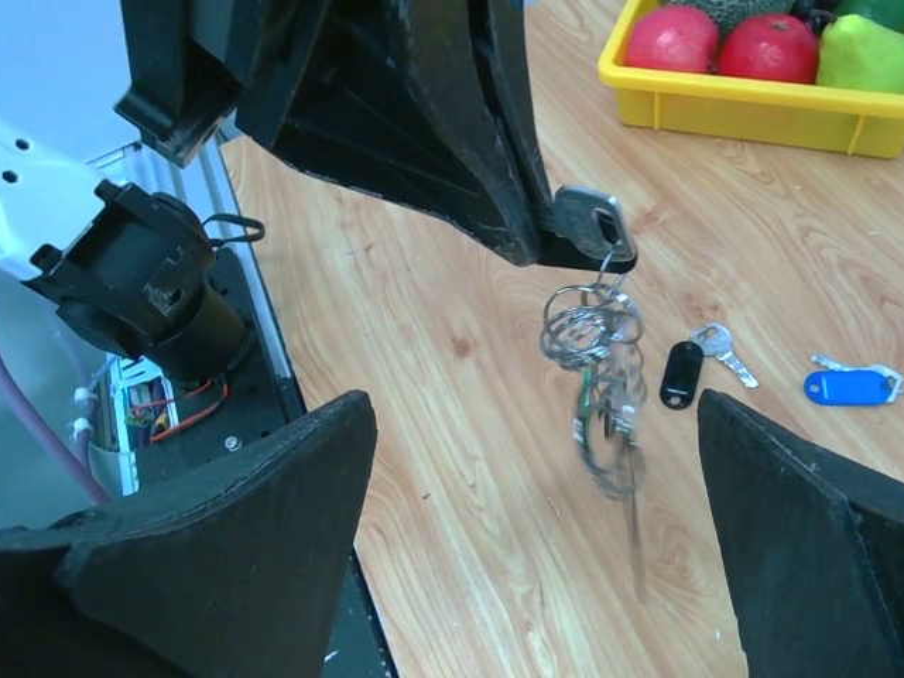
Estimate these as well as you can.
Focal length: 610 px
Input: If this photo were mirrored by mistake, on which side of the blue tag at <858, 387> would the key at <712, 338> appear, left or right?
A. right B. left
Output: A. right
Input: Would pushing the blue tag at <858, 387> to the left, as seen from the camera, move it toward the key at <712, 338>?
A. yes B. no
Output: A. yes
